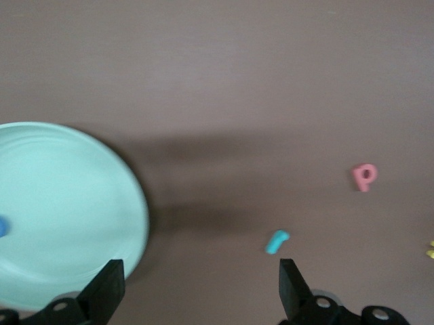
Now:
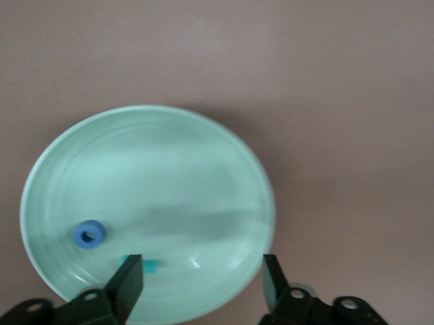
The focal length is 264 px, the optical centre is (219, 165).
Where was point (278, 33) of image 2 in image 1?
[153, 69]
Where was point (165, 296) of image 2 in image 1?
[63, 286]
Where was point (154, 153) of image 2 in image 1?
[51, 161]
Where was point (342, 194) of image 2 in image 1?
[223, 204]
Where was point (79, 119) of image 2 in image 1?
out of view
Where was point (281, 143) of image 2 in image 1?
[162, 157]
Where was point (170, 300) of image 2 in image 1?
[66, 290]
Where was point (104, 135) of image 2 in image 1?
[5, 145]
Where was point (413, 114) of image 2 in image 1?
[281, 137]
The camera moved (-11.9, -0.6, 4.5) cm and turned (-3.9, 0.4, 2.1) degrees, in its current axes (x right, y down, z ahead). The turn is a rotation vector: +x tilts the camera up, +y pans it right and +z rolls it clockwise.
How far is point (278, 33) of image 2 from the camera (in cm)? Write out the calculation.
Match in image 1: (153, 69)
Lens distortion: small
With the camera's turn undone = (153, 69) rotated by (3.9, -0.4, -2.1) degrees = (145, 51)
Shift in x = 145 − 278 = -133 px
Pixels from centre = 145 − 219 = -74 px
Depth = (focal length × move right − pixels from centre × move ahead) ÷ shift = (264 × (-11.9) − (-74) × 4.5) ÷ (-133) = (-3141.6 − (-333)) ÷ (-133) = -2808.6 ÷ (-133) = 21.1 cm
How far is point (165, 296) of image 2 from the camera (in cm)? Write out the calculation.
Match in image 1: (63, 286)
Lens distortion: small
With the camera's turn undone = (63, 286) rotated by (3.9, -0.4, -2.1) degrees = (69, 271)
Shift in x = 69 − 165 = -96 px
Pixels from centre = 69 − 219 = -150 px
Depth = (focal length × move right − pixels from centre × move ahead) ÷ shift = (264 × (-11.9) − (-150) × 4.5) ÷ (-96) = (-3141.6 − (-675)) ÷ (-96) = -2466.6 ÷ (-96) = 25.7 cm
